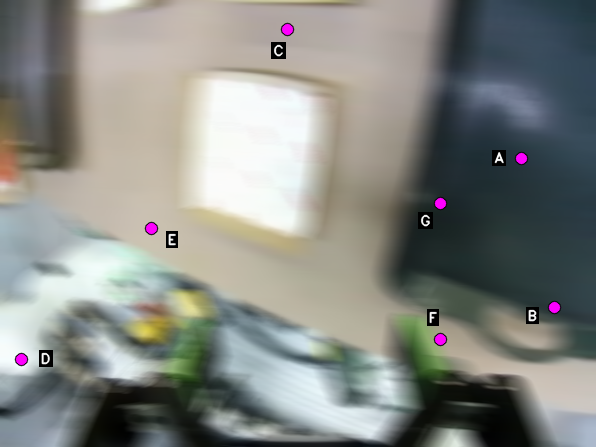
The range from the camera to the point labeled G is 25 cm.
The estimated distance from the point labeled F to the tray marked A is 19 cm.
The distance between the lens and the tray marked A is 21 cm.
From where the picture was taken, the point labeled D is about 45 cm away.
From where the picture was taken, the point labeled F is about 31 cm away.
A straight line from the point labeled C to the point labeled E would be 30 cm long.
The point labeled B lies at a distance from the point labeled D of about 81 cm.
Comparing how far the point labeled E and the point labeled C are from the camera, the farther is the point labeled E.
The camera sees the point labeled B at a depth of 24 cm.
